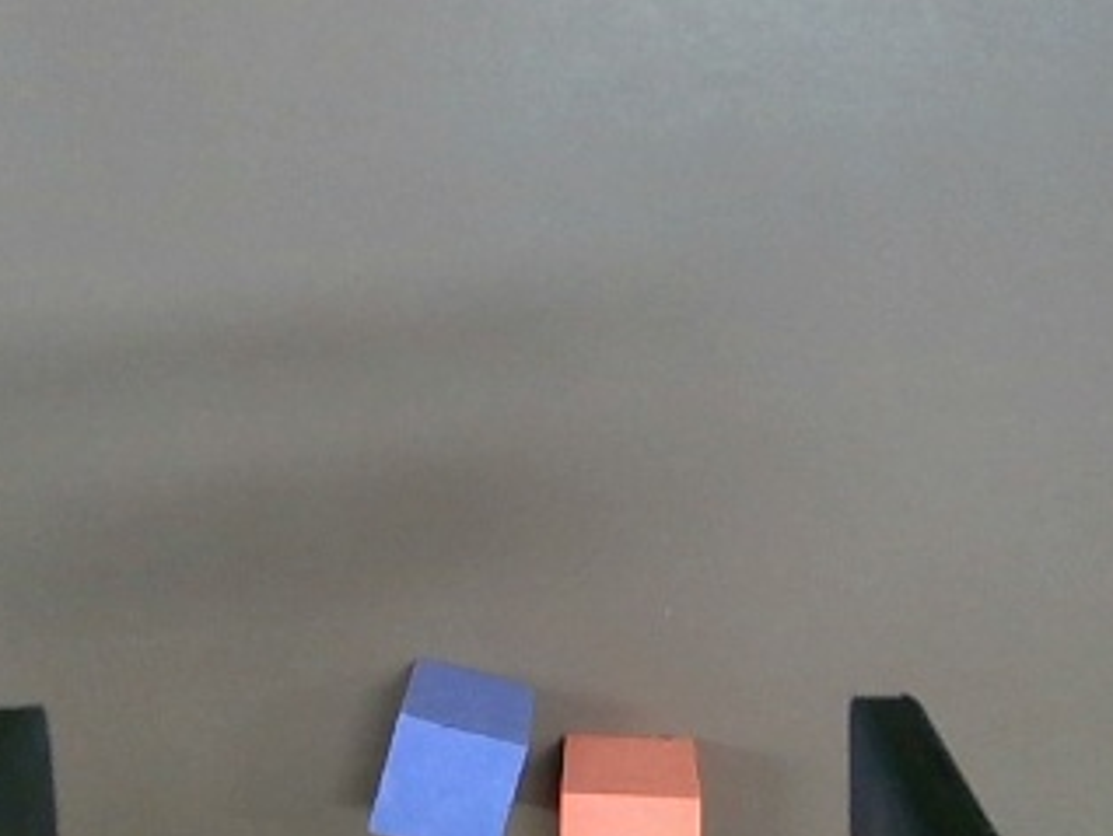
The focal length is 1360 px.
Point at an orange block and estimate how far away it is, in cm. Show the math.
Location: (631, 788)
Edge pixels: (561, 829), (701, 829)
Size in pixels = 701 - 561 = 140 px
Real size ≈ 6.2 cm
Depth = focal length * real size / size in pixels = 1360 * 6.2 / 140 = 60.2 cm
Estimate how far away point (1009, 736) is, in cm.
64.4
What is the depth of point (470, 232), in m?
0.631
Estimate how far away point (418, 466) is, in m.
0.641
